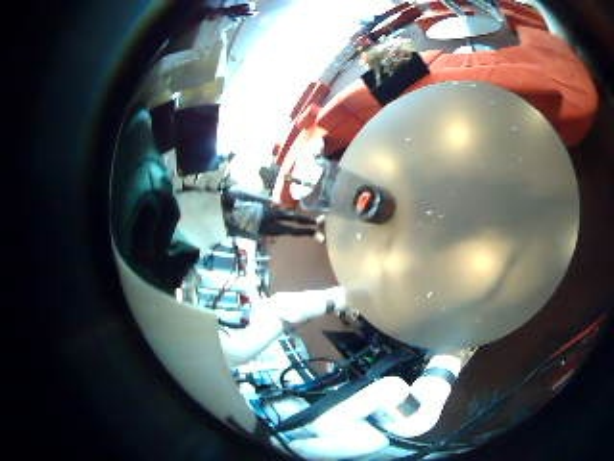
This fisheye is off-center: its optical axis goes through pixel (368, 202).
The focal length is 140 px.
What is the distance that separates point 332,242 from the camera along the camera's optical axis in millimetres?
612

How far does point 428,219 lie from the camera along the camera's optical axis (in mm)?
366

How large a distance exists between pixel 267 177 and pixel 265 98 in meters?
2.705

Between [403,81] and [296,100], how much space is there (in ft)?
15.649

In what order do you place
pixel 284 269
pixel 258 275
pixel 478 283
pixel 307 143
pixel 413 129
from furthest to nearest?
pixel 258 275, pixel 284 269, pixel 307 143, pixel 413 129, pixel 478 283

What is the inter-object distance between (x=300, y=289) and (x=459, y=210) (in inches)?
111.68

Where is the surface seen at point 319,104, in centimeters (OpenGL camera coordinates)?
(-153.0, 306.3, -380.3)

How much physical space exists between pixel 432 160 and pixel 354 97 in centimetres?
123.9

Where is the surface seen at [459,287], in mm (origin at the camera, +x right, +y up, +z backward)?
(213, -197, -271)

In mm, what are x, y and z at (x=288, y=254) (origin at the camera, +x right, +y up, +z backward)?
(-1736, -1118, -2780)

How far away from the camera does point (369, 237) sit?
0.486 m

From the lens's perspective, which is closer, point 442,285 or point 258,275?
point 442,285

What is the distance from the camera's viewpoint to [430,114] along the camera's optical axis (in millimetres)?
426

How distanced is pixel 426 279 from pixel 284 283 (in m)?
3.527

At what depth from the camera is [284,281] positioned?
2.709 metres

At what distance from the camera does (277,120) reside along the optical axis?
4.102 meters

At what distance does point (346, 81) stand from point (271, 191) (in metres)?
4.089

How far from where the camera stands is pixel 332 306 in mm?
453

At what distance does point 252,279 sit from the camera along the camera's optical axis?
3.668 metres

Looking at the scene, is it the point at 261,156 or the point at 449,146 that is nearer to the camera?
the point at 449,146

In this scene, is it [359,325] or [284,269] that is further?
[284,269]

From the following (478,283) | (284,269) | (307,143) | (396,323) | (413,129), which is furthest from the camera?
(284,269)

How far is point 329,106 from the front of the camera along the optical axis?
1447mm
